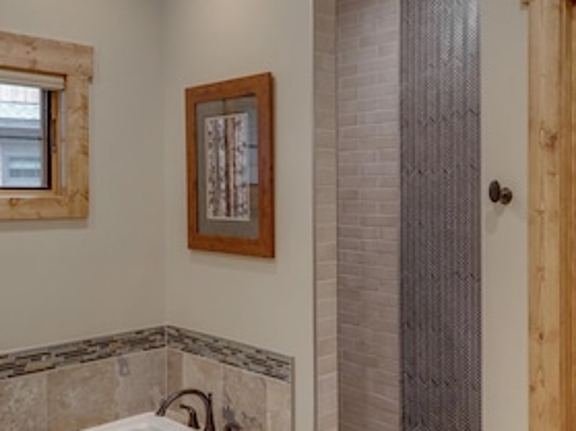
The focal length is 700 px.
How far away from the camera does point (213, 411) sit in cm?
327

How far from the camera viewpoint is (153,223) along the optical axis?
3.57 m

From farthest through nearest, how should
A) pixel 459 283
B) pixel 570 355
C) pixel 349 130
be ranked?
pixel 349 130, pixel 459 283, pixel 570 355

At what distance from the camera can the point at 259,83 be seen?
9.88 feet

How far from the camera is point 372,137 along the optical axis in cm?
404

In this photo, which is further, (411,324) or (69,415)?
(411,324)

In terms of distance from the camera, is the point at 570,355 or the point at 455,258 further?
the point at 455,258

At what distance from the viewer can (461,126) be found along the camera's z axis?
3.52 metres

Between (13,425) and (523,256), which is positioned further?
(13,425)

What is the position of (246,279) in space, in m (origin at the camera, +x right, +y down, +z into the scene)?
(-0.18, 0.29, 3.11)

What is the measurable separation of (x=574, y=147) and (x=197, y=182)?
6.16ft

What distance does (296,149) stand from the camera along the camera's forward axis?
113 inches

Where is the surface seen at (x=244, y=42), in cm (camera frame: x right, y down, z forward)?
(-18, -74, 314)

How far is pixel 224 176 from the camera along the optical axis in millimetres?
3227

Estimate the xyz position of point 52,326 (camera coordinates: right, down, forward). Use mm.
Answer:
(-1064, 512, 3201)

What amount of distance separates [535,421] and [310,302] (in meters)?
1.05

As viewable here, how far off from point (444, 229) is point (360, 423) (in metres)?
1.35

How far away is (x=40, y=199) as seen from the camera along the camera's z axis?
3.18m

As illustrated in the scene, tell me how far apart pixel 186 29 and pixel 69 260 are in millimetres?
1225

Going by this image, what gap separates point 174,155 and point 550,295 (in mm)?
2133

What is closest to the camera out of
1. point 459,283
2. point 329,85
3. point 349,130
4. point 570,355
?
point 570,355

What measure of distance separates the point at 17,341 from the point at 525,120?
2301 mm

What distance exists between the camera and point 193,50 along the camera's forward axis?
11.2 feet
